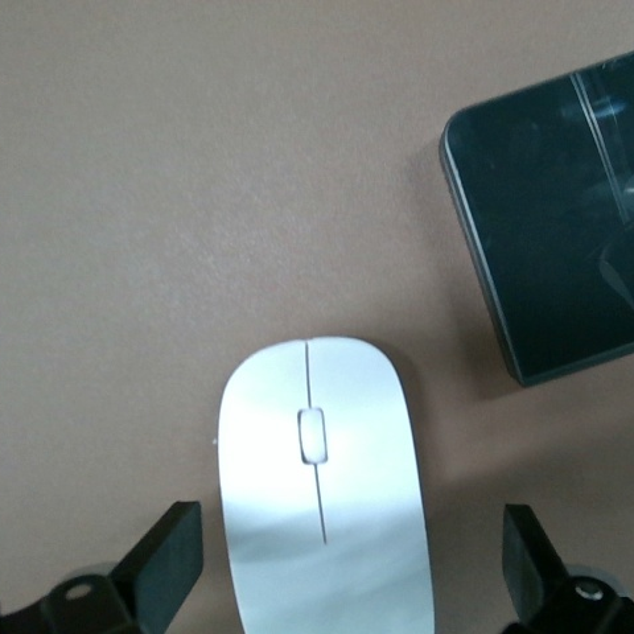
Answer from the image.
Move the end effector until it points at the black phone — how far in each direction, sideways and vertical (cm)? Right by 6.5cm / up by 10.4cm.
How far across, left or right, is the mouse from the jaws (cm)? Left by 0.7cm.
